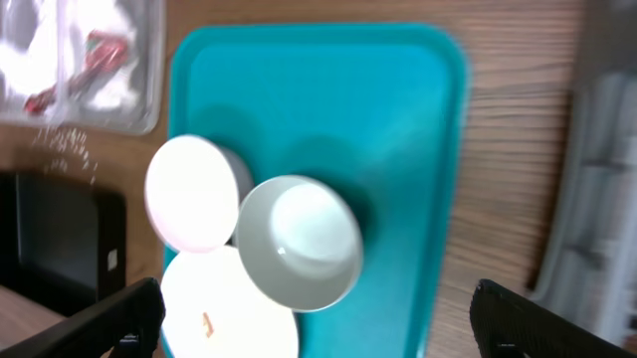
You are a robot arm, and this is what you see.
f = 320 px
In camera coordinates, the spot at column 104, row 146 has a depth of 43.5 centimeters.
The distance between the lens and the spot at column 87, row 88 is 39.5 centimeters.
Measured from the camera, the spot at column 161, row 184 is 34.6 centimeters away.
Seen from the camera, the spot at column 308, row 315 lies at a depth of 33.3 centimeters.
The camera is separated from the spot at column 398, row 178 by 28.6 centimeters.
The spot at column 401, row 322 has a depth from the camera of 29.6 centimeters.
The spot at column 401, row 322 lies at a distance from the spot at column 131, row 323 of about 26.8 centimeters.
